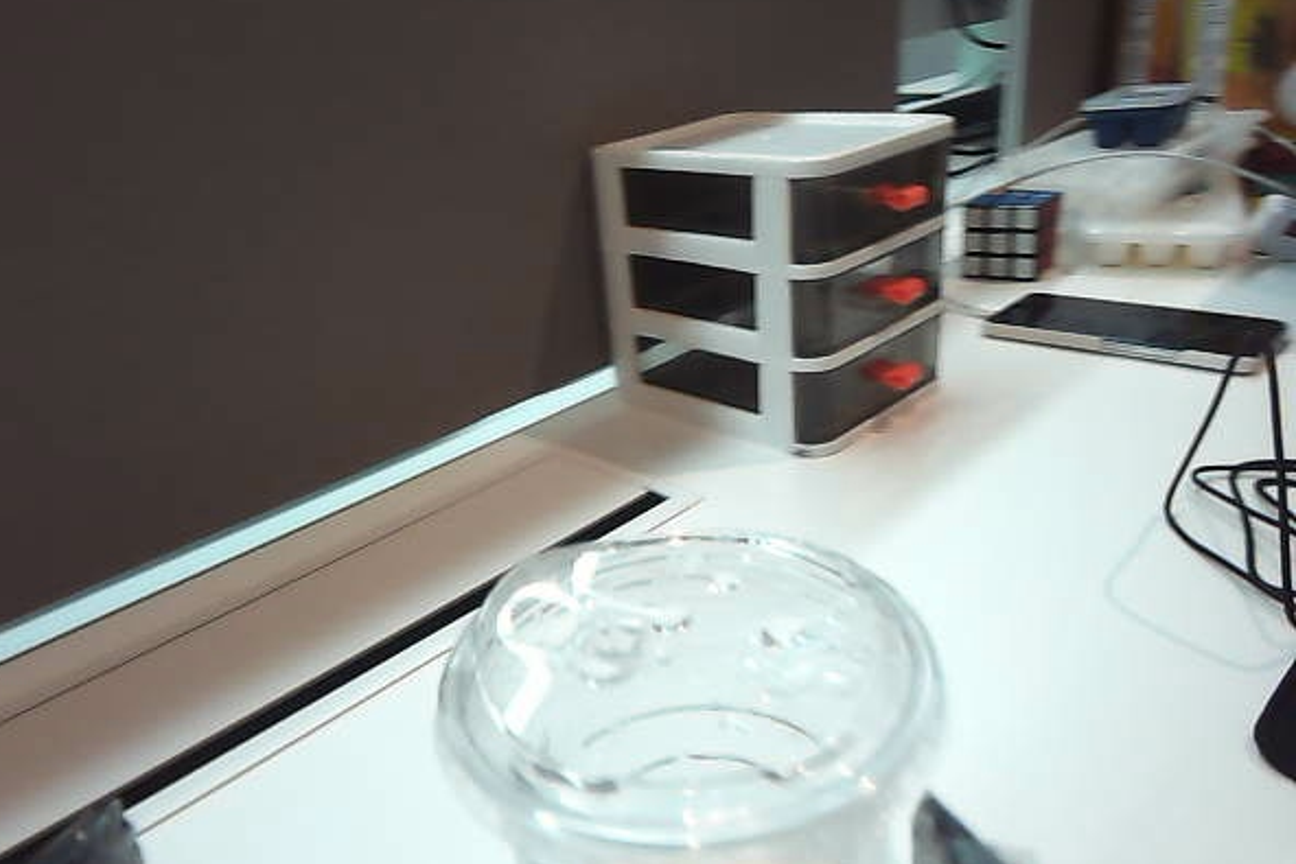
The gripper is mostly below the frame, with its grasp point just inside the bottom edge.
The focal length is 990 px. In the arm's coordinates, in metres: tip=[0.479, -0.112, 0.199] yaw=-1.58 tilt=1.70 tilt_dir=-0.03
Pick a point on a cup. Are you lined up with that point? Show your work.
Cup: pixel (603, 692)
Going straight down, the gripper lands: below the picture
Gap right in the picture ≈ 0.000 m
Gap up in the picture ≈ 0.081 m
Picture right, in the arm's axes = (cos(yaw), sin(yaw)) = (cos(-1.58), sin(-1.58)) = (-0.009, -1.000)
Picture up, in the arm's axes = (-sin(yaw), cos(yaw)) = (1.000, -0.009)
Move = gap right · picture right + gap up · picture up = 0.000 · (-0.009, -1.000) + 0.081 · (1.000, -0.009) = (0.081, -0.001) m
Target = tip + move = (0.479, -0.112) + (0.081, -0.001) = (0.560, -0.113) m
Length of the move = √(0.081² + (-0.001)²) = 0.081 m
Lined up (within 0.02 m)? 0.081 ≥ 0.02, so no
